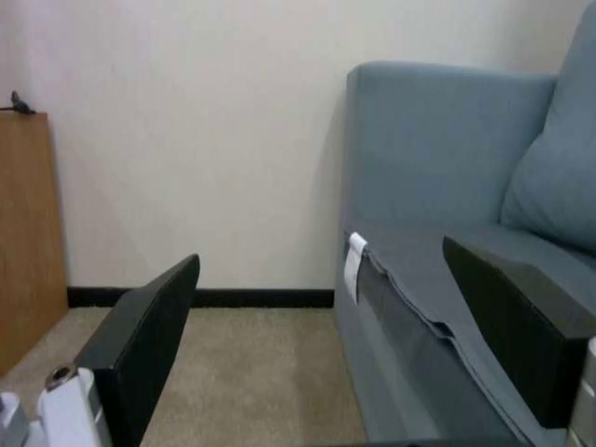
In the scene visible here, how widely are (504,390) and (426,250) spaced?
0.300 meters

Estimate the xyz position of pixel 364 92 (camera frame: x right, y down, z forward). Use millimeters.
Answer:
(166, -239, 768)

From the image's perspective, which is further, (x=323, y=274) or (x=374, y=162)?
(x=323, y=274)

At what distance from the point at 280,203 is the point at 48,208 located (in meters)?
0.637

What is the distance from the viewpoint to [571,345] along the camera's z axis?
7.1 cm

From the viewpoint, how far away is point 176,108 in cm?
86.8

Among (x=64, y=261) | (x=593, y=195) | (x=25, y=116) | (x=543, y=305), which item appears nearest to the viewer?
(x=543, y=305)

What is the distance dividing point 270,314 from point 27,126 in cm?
73.9

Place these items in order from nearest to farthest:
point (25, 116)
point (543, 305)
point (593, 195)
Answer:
point (543, 305) < point (593, 195) < point (25, 116)

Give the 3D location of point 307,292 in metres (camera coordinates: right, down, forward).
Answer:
(0.032, 0.181, 1.012)

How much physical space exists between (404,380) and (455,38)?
2.678ft

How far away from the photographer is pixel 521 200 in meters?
0.711

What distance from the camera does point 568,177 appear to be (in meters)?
0.609

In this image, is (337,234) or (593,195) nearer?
(593,195)

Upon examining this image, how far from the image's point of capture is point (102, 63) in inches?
32.59

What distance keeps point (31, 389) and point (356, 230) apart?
75.4 cm

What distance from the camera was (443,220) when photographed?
793 mm

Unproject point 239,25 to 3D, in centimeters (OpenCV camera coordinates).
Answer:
(-16.1, -40.0, 84.1)

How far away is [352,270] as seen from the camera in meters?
0.605

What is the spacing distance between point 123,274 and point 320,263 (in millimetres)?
613

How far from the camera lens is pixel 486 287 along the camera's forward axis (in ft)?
0.332

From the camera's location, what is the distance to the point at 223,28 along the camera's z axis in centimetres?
83.9

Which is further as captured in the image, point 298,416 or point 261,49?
point 261,49
